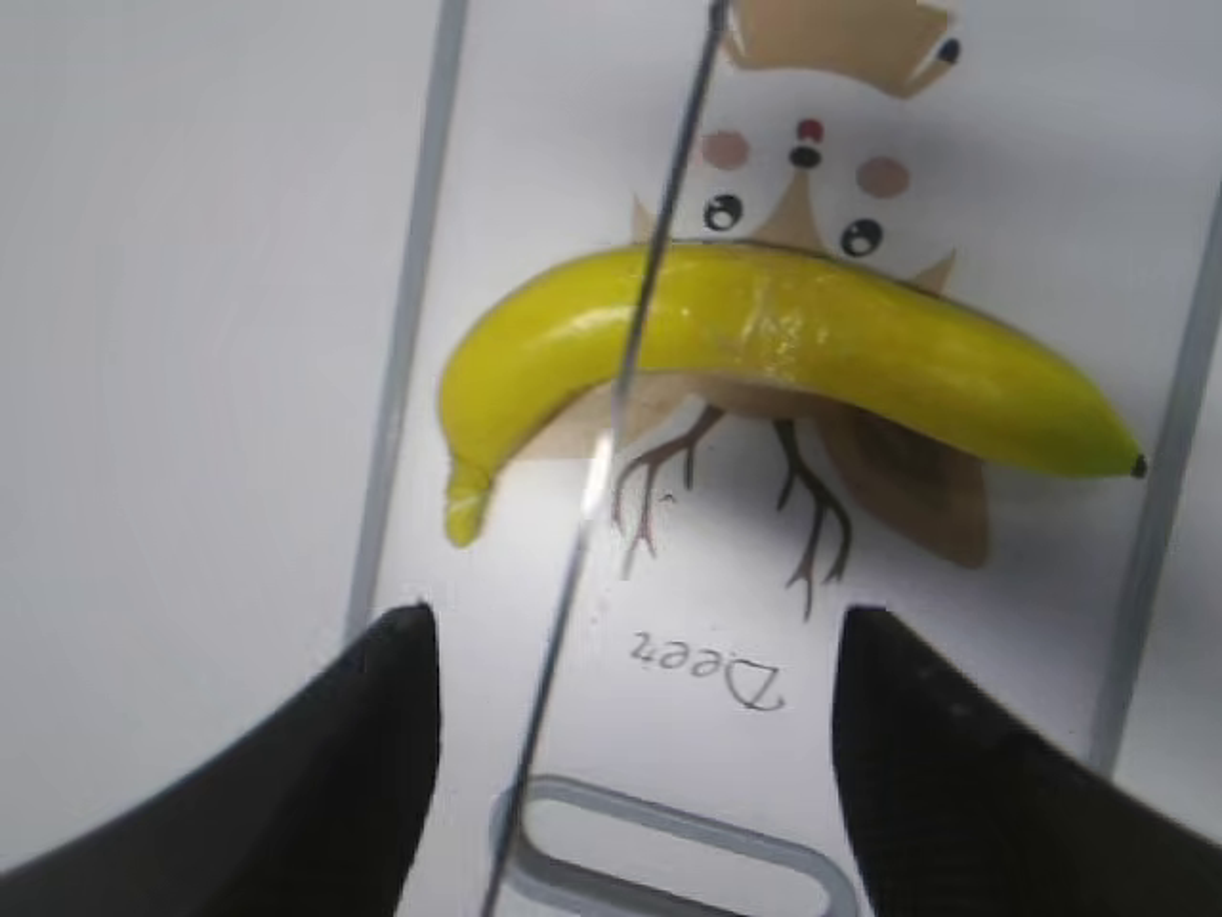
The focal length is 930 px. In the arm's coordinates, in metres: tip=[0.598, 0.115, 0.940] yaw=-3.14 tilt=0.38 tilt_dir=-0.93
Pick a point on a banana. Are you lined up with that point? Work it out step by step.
Banana: at (764, 354)
Where the gripper would land: (749, 514)
Error right in the image ≈ 0.006 m
Error up in the image ≈ 0.046 m
Image right, in the arm's axes = (cos(yaw), sin(yaw)) = (cos(-3.14), sin(-3.14)) = (-1.000, -0.002)
Image up, in the arm's axes = (-sin(yaw), cos(yaw)) = (0.002, -1.000)
Move = error right · image right + error up · image up = 0.006 · (-1.000, -0.002) + 0.046 · (0.002, -1.000) = (-0.006, -0.046) m
New position = tip + move = (0.598, 0.115) + (-0.006, -0.046) = (0.592, 0.069) m
Distance to move = √((-0.006)² + (-0.046)²) = 0.046 m
Lined up (within 0.02 m)? 0.046 ≥ 0.02, so no
